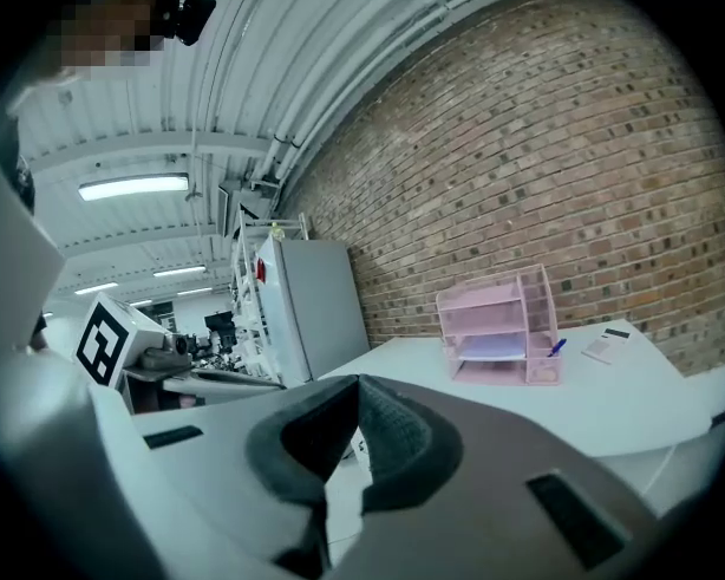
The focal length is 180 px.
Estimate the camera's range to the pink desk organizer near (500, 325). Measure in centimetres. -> Approx. 41.9 centimetres
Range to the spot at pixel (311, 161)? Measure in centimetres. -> Approx. 154.0 centimetres
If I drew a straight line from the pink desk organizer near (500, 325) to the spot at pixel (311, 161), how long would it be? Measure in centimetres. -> Approx. 201.4 centimetres
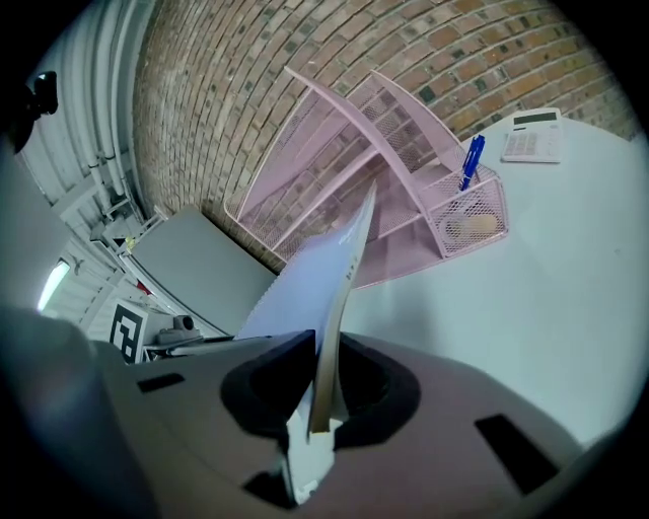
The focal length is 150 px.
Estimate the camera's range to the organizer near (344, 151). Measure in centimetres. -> Approx. 45.7 centimetres
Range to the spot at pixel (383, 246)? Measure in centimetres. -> Approx. 29.2 centimetres
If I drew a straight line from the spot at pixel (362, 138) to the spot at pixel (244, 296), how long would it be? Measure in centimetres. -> Approx. 96.3 centimetres
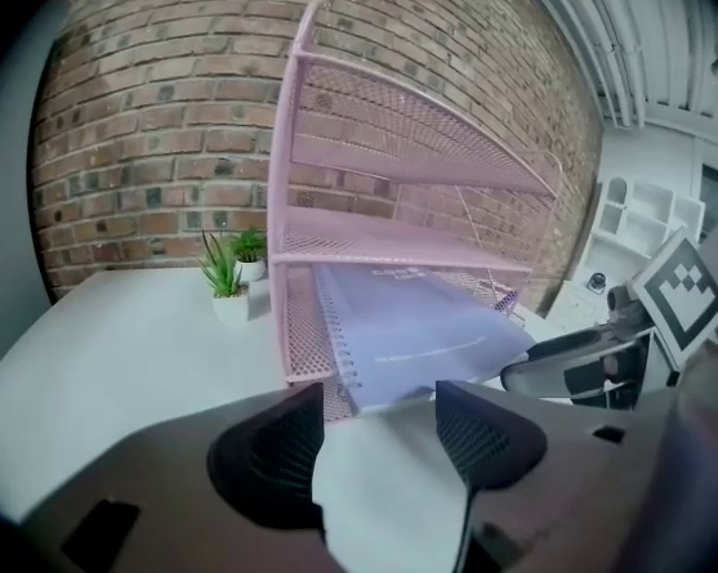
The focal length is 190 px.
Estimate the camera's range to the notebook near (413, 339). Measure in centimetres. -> Approx. 12.2 centimetres
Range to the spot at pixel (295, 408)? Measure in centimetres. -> Approx. 6.5 centimetres
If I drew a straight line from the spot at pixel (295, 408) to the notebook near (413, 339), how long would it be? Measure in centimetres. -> Approx. 8.3 centimetres
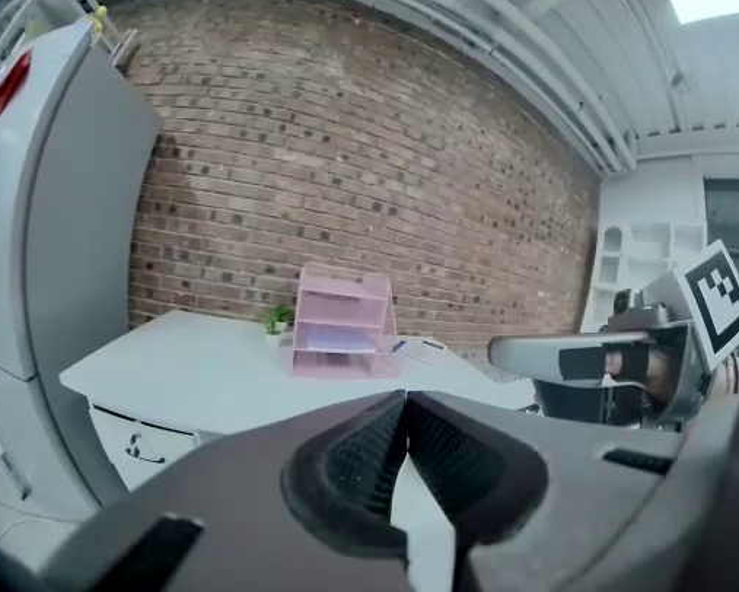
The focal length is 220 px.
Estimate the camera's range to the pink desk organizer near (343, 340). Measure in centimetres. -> Approx. 62.7 centimetres
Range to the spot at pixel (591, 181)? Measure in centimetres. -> Approx. 141.4 centimetres
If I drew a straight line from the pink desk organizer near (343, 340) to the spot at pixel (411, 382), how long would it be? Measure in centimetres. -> Approx. 24.2 centimetres
